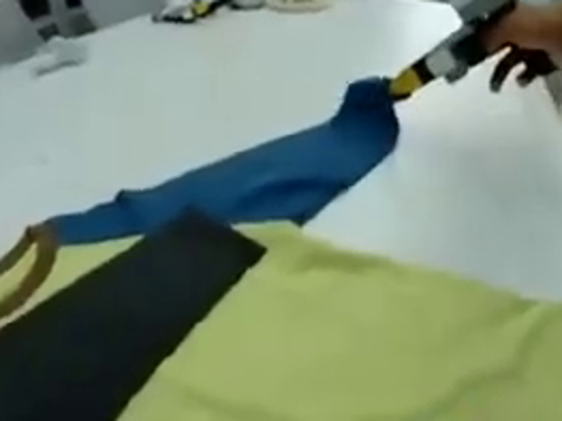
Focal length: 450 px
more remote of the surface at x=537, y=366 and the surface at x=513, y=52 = The surface at x=513, y=52.
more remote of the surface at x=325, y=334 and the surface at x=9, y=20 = The surface at x=9, y=20.
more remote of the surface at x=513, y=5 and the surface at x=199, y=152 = The surface at x=199, y=152.
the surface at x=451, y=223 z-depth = 37.7 centimetres.
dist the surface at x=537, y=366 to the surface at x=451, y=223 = 15.5 centimetres.
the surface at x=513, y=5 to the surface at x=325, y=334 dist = 34.9 centimetres.
